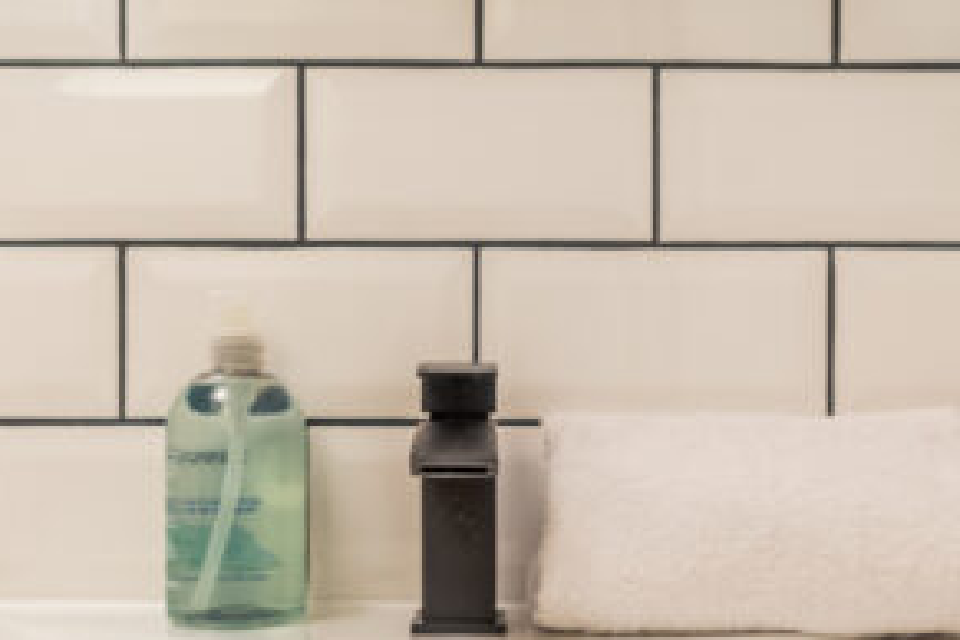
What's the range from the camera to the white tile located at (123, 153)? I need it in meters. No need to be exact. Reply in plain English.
In camera coordinates, the white tile located at (123, 153) has a depth of 1.08 meters.
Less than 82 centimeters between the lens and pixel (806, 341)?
nope
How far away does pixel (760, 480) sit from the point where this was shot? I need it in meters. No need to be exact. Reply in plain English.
Looking through the camera, pixel (760, 480) is about 0.98 meters away.
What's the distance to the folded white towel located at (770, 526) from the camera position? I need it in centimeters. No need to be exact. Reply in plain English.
The camera sees the folded white towel located at (770, 526) at a depth of 97 centimeters.
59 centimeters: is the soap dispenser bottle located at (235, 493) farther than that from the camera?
yep
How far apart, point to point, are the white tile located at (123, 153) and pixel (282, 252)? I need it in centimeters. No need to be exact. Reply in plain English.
The estimated distance from pixel (282, 252) to the white tile located at (123, 153) is 11 centimeters.
